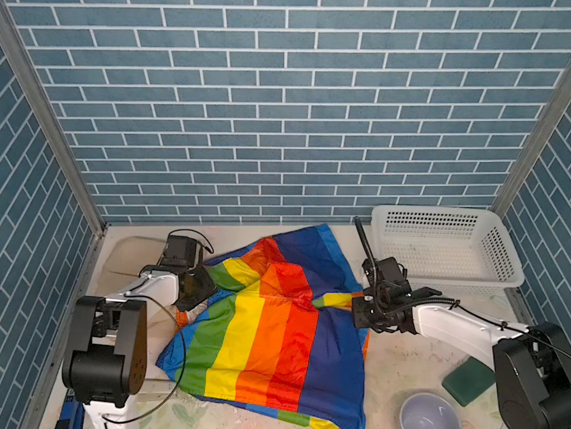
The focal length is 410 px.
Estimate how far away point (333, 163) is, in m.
1.108
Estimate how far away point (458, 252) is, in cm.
118.4
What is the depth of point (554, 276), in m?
1.003
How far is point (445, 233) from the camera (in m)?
1.178
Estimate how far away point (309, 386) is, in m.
0.883
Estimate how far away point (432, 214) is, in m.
1.154
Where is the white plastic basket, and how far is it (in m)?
(456, 249), 1.194 m
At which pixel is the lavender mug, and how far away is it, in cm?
(430, 423), 86.1 cm
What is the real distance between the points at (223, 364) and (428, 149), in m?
0.754
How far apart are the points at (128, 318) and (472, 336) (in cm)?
47.0
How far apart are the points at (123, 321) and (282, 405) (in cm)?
44.0
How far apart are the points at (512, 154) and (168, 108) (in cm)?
90.0
